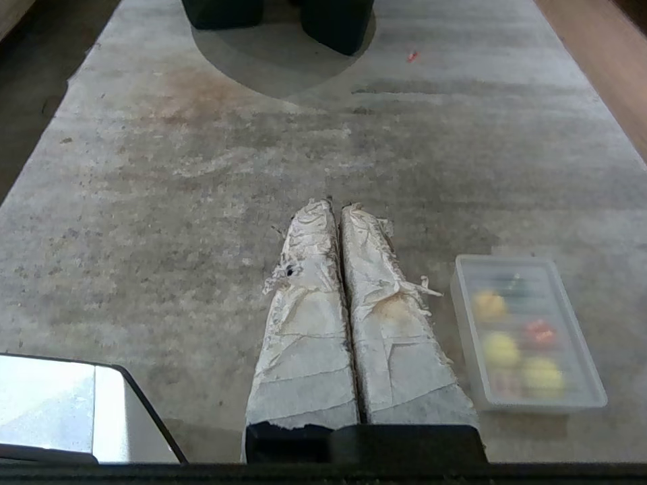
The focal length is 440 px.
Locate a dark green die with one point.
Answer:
(515, 284)

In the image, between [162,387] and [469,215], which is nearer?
[162,387]

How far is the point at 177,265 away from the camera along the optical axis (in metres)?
0.837

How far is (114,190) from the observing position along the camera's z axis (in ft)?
3.097

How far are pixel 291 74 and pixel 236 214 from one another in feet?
1.795

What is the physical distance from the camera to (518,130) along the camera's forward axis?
3.778 feet

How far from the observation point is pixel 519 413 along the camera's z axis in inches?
27.79

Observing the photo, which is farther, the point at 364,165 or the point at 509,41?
the point at 509,41

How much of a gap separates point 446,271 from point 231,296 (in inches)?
16.60

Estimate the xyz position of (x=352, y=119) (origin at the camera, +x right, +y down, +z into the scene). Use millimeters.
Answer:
(74, -322, 1138)

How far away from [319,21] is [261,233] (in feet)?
2.563

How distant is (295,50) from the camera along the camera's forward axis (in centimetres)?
132.8

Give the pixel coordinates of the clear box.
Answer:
(465,317)

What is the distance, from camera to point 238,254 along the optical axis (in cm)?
86.1

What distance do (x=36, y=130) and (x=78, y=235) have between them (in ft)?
1.304

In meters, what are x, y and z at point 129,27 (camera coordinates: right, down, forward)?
(-0.637, -0.704, 1.374)

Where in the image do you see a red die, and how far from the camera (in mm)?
[538, 332], 734 mm

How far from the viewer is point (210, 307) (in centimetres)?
78.6

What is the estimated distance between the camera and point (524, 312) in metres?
0.757

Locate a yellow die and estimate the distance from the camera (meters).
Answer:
(490, 304), 0.765 meters

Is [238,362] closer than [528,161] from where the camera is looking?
Yes
